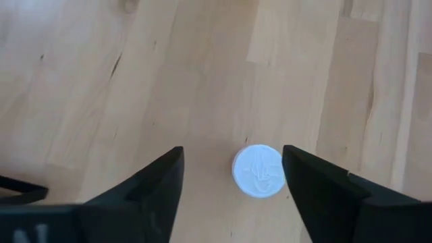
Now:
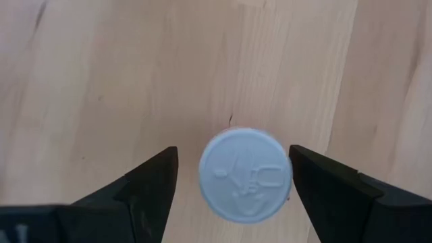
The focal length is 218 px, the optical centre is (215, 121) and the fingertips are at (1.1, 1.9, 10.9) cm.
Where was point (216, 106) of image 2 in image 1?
[235, 131]
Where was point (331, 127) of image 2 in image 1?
[315, 147]
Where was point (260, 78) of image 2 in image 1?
[266, 113]
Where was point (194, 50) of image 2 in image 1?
[220, 93]
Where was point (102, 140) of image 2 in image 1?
[155, 152]
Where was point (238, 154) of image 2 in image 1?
[256, 159]
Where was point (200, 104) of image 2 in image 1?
[224, 129]
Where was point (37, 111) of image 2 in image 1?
[110, 130]
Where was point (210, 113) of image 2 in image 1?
[232, 136]
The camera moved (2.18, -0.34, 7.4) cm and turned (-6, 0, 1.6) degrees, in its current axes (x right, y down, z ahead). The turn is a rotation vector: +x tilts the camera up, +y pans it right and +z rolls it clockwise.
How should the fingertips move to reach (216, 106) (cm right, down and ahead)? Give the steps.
Match in image 1: (235, 131)
Lens distortion: small
With the camera's turn undone = (235, 131) rotated by (6, 0, -1.6) degrees = (235, 108)
Parallax in x = 235 - 216 = 19 px
Pixels from centre = 235 - 215 = 20 px
Depth = (focal length · move right - pixels from centre · move ahead) / parallax = (218 · 2.18 - 20 · 7.4) / 19 = (475.24 - 148) / 19 = 327.24 / 19 = 17.2 cm
Right of the camera = (x - centre x) · depth / focal length = (216 - 215) · 17.2 / 218 = 0.1 cm
Down from the camera = (y - centre y) · depth / focal length = (106 - 121) · 17.2 / 218 = -1.2 cm
Offset = (right, down, depth) - fingertips = (0.1, -1.2, 17.2) - (1.1, 1.9, 10.9) = (-1.0, -3.1, 6.3) cm
Is that point where the fingertips would close? no
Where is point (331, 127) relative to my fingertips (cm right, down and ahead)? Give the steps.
Match in image 1: (315, 147)
Lens distortion: small
With the camera's turn undone = (315, 147) rotated by (6, 0, -1.6) degrees = (315, 121)
Parallax in x = 315 - 331 = -16 px
Pixels from centre = 315 - 215 = 100 px
Depth = (focal length · move right - pixels from centre · move ahead) / parallax = (218 · 2.18 - 100 · 7.4) / (-16) = (475.24 - 740) / (-16) = -264.76 / (-16) = 16.5 cm
Right of the camera = (x - centre x) · depth / focal length = (331 - 215) · 16.5 / 218 = 8.8 cm
Down from the camera = (y - centre y) · depth / focal length = (127 - 121) · 16.5 / 218 = 0.5 cm
Offset = (right, down, depth) - fingertips = (8.8, 0.5, 16.5) - (1.1, 1.9, 10.9) = (7.7, -1.4, 5.6) cm
Is that point where the fingertips would close? no
